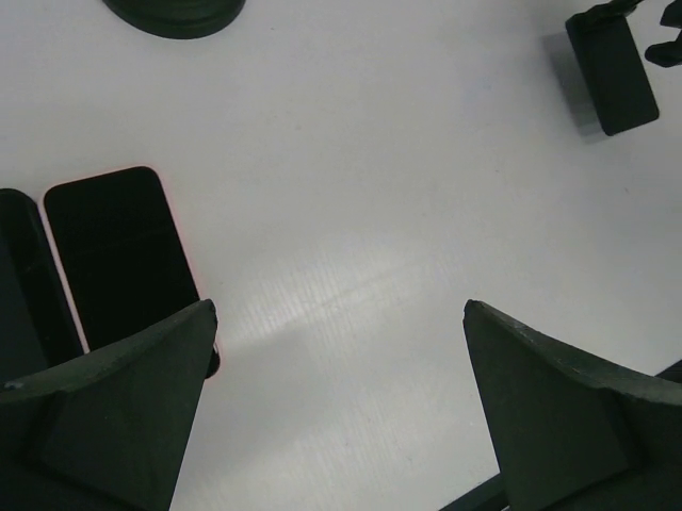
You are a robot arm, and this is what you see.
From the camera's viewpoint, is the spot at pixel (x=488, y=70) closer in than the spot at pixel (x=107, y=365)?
no

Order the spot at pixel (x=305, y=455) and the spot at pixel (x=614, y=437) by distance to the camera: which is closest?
the spot at pixel (x=614, y=437)

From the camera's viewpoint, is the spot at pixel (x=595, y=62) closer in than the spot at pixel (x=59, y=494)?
no

